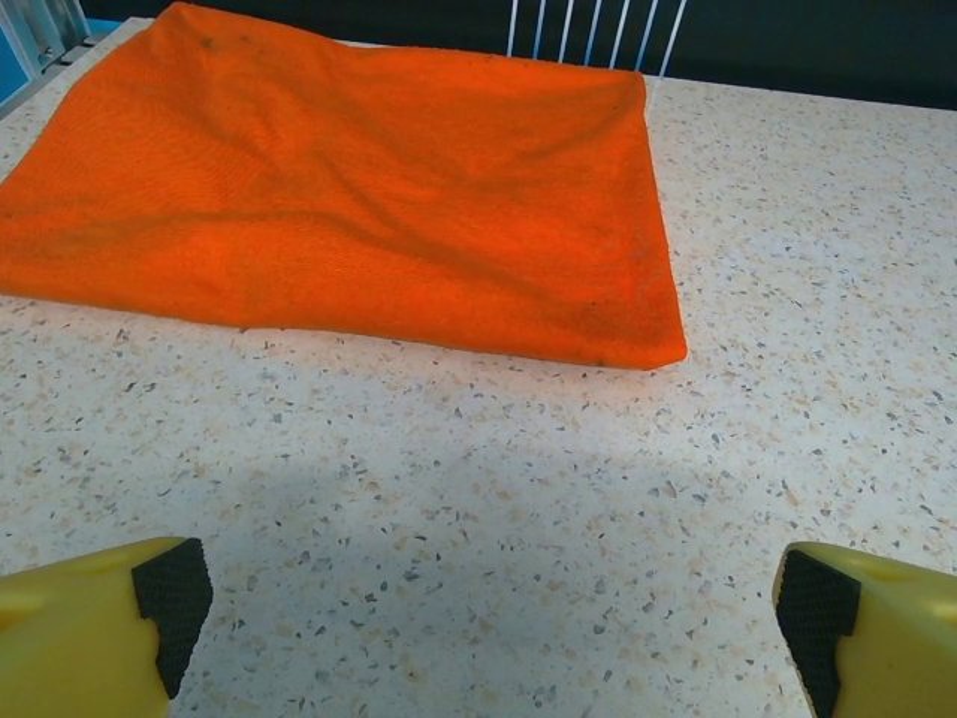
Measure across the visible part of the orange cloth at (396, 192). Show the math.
True size ≈ 26.2 cm
Endpoints: (39, 140), (663, 232)
Size in the image = √((663 − 39)² + (232 − 140)²) = 631 px
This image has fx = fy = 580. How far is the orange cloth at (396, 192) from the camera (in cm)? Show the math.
Depth = focal length × true size ÷ size in the image = 580 × 26.2 ÷ 631 = 24.1 cm
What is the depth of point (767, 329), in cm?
24.0
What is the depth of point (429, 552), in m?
0.167
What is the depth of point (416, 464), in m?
0.186
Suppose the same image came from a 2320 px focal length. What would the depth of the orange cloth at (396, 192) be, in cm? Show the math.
Depth = focal length × true size ÷ size in the image = 2320 × 26.2 ÷ 631 = 96.3 cm
